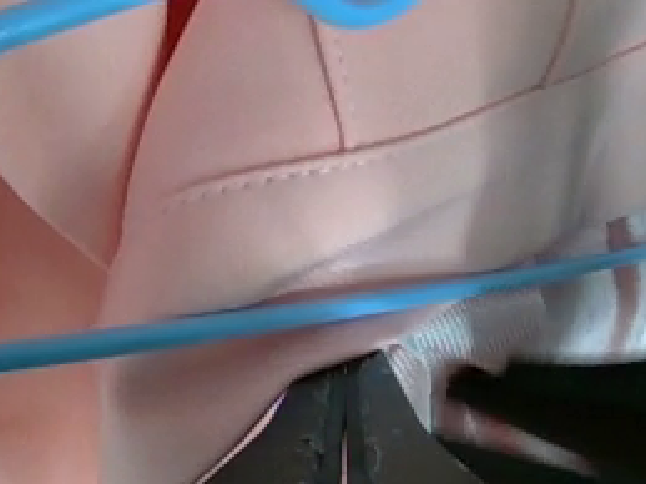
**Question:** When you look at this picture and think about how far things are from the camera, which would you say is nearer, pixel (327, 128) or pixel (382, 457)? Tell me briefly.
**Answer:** Pixel (382, 457), by the look of it.

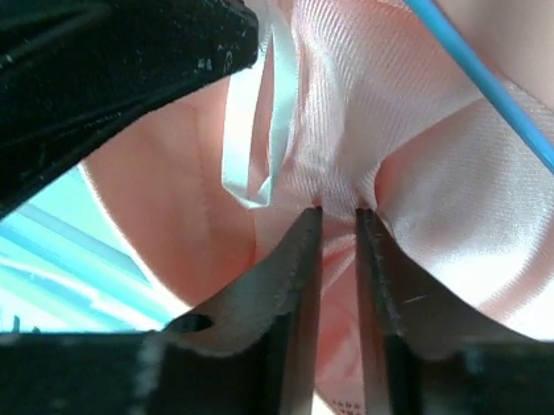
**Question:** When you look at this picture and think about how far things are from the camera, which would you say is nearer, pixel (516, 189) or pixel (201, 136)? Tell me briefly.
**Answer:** Pixel (516, 189), by the look of it.

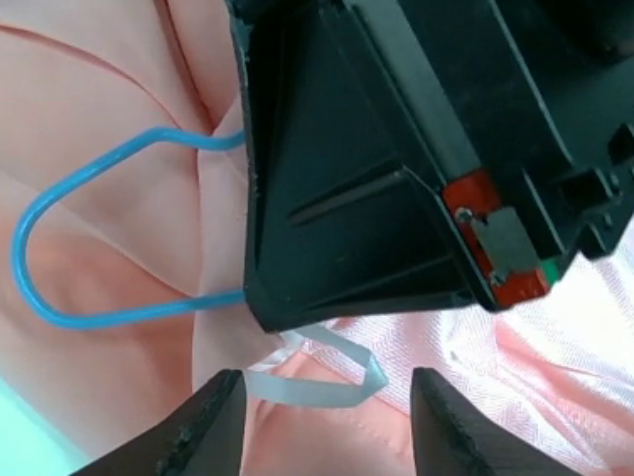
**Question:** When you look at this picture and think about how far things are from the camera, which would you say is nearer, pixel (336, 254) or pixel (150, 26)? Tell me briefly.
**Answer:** Pixel (336, 254), by the look of it.

